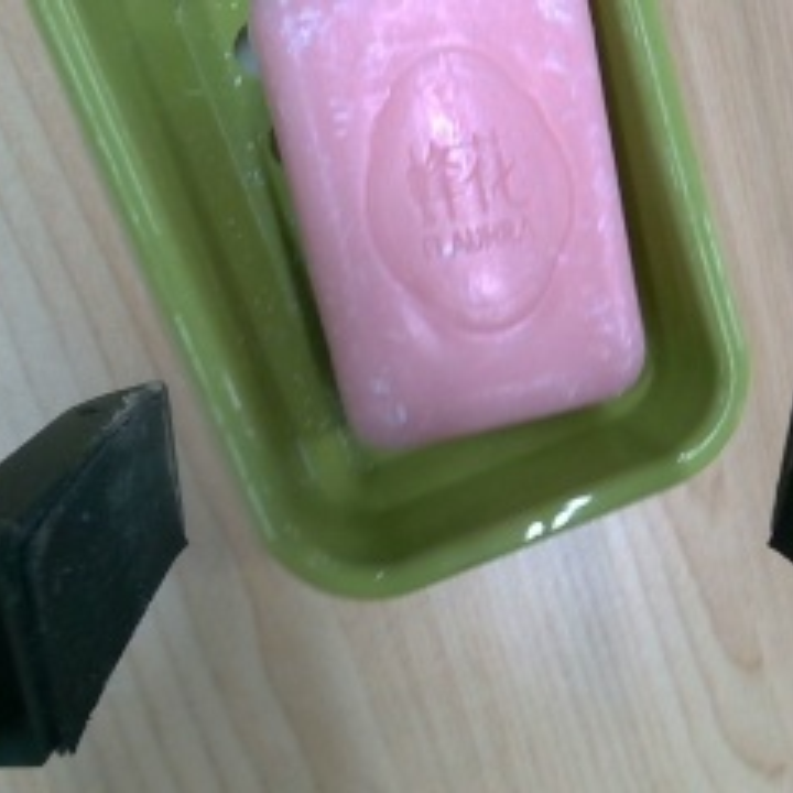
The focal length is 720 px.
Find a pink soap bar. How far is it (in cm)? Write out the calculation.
Pixel: (437, 100)
Edges: (300, 228), (616, 176)
Apparent size = √((616 - 300)² + (228 - 176)²) = 320 px
Physical size ≈ 5.1 cm
Distance = focal length × physical size / apparent size = 720 × 5.1 / 320 = 11.5 cm
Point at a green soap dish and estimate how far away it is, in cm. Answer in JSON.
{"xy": [378, 520], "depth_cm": 13.9}
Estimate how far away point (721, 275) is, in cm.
12.8
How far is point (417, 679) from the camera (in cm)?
16.7
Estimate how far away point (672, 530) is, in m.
0.172
